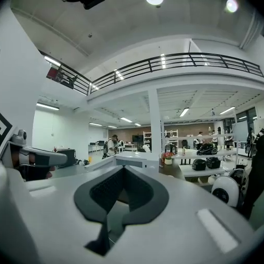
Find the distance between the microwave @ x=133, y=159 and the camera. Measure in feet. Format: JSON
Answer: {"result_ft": 2}
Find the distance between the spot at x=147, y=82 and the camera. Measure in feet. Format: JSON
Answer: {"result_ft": 6}
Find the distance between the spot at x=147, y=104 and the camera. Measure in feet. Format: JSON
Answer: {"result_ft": 10}
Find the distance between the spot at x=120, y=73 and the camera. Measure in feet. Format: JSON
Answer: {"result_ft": 7}
